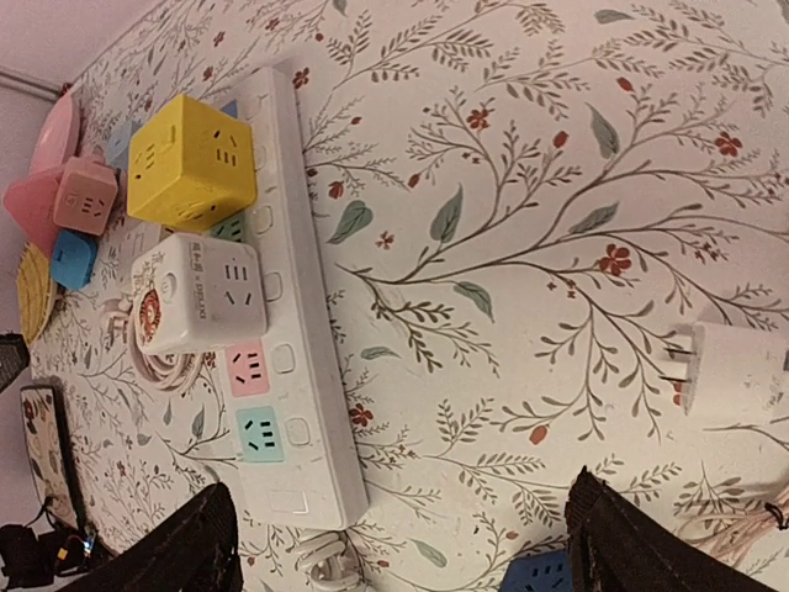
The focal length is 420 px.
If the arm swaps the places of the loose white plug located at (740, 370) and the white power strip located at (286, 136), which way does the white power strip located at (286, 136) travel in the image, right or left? right
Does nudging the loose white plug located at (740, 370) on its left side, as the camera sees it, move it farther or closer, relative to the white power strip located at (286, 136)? farther
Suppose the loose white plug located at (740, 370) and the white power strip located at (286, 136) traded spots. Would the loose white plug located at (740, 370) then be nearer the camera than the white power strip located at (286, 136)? no
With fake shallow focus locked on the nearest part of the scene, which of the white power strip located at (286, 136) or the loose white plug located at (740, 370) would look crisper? the loose white plug
